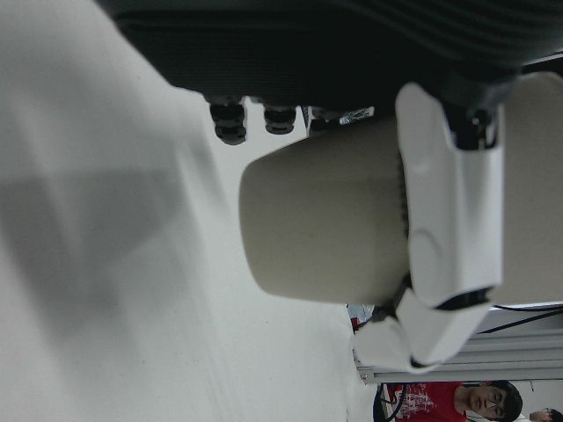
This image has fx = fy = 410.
How far from the camera would you say the surface at (413,234) is?
A. 315 mm B. 131 mm C. 85 mm D. 203 mm
C.
If I drew a straight line from the surface at (52,67) to the surface at (192,47), how long would it be?
A. 230 mm B. 398 mm C. 688 mm D. 133 mm
D.
Which one's further back, the surface at (227,272) or the surface at (81,383)?
A. the surface at (81,383) B. the surface at (227,272)
B.
What's the depth of the surface at (52,67) in this frame?
A. 98 mm B. 180 mm
B.
What's the camera's distance to the surface at (192,47)?
A. 81 mm B. 53 mm
A.
What's farther from the viewpoint: the surface at (489,342) or the surface at (33,339)?
A. the surface at (489,342) B. the surface at (33,339)
A.
How much distance lies between the surface at (33,339) and the surface at (81,383), point to point?
A. 18 mm B. 30 mm
B.
